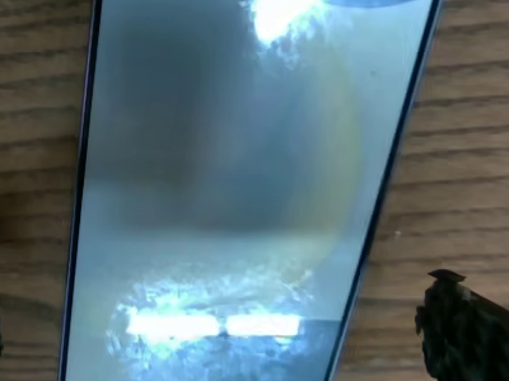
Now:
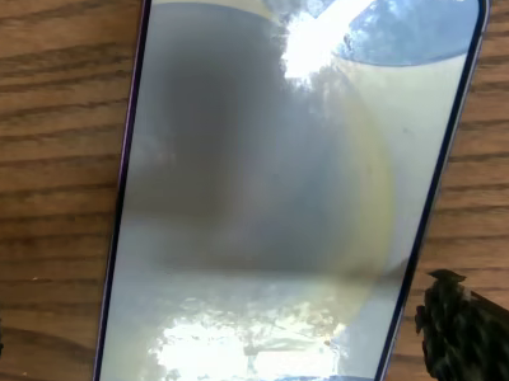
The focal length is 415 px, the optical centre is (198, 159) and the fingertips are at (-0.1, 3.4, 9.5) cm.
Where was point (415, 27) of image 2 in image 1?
out of view
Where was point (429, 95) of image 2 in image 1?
[396, 37]
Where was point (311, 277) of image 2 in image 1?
[277, 233]
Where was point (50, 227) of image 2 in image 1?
[10, 185]
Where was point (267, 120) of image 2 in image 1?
[235, 65]
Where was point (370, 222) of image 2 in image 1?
[336, 171]
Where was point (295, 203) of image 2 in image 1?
[263, 155]
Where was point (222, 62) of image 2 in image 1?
[186, 5]
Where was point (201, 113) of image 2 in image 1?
[166, 60]
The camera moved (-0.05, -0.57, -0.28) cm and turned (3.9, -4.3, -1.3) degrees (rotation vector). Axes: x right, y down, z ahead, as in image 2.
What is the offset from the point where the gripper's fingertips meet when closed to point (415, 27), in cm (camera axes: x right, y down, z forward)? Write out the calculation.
Match in image 1: out of view, so can't triangulate
Estimated depth ≈ 9.0 cm
Right of the camera = (x − centre x) × depth / focal length = (415 − 198) × 9.0 / 415 = 4.7 cm
Down from the camera = (y − centre y) × depth / focal length = (27 − 159) × 9.0 / 415 = -2.9 cm
From the fingertips = (right, down, depth) − fingertips = (4.7, -2.9, 9.0) − (-0.1, 3.4, 9.5) = (4.8, -6.3, -0.5) cm
Would closing now pinch that exact spot? no
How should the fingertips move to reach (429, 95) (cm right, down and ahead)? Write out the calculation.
Match in image 1: (396, 37)
Lens distortion: small
Without the rotation = (396, 37) rotated by (-3.9, 4.3, 1.3) degrees = (434, 68)
Parallax in y = 68 − 95 = -27 px
Pixels from centre = 68 − 159 = -91 px
Depth = (focal length × move down − pixels from centre × move ahead) / parallax = (415 × (-0.57) − (-91) × (-0.28)) / (-27) = (-236.55 − 25.48) / (-27) = -262.03 / (-27) = 9.7 cm
Right of the camera = (x − centre x) × depth / focal length = (429 − 198) × 9.7 / 415 = 5.4 cm
Down from the camera = (y − centre y) × depth / focal length = (95 − 159) × 9.7 / 415 = -1.5 cm
From the fingertips = (right, down, depth) − fingertips = (5.4, -1.5, 9.7) − (-0.1, 3.4, 9.5) = (5.5, -4.9, 0.2) cm
Would closing now pinch that exact spot? no
